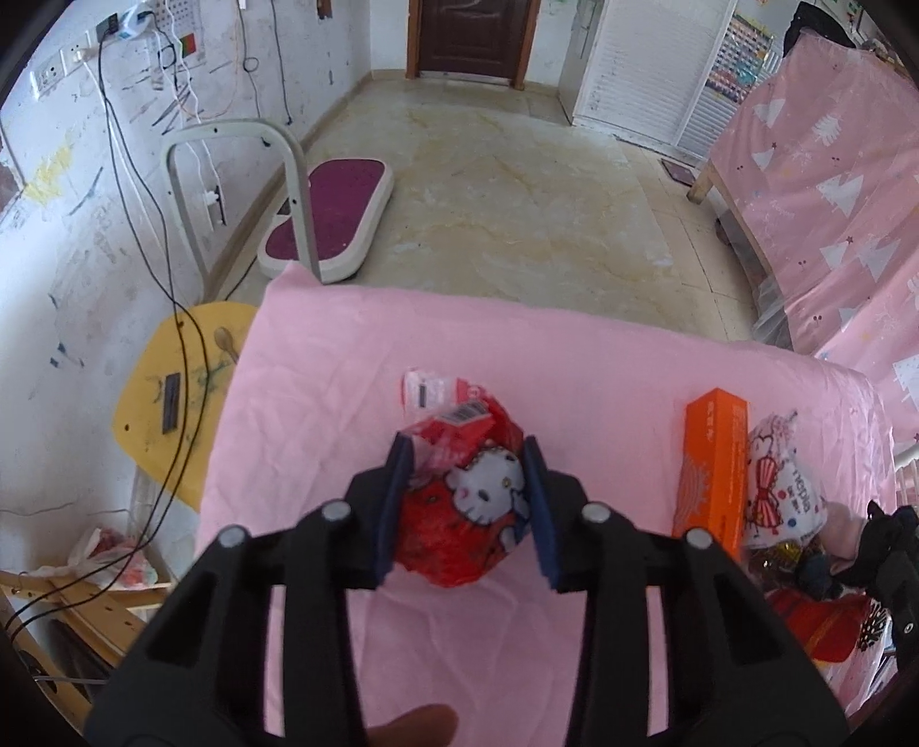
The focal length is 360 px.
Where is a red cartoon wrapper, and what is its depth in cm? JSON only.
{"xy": [466, 512], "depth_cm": 9.2}
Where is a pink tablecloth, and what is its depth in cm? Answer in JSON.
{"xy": [575, 368], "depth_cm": 14.7}
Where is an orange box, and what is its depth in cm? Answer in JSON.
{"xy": [713, 472], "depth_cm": 11.1}
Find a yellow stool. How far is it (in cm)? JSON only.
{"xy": [173, 391], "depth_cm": 43.1}
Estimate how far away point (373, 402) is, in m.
0.13
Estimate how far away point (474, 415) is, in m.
0.11
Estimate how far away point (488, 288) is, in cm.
111.9
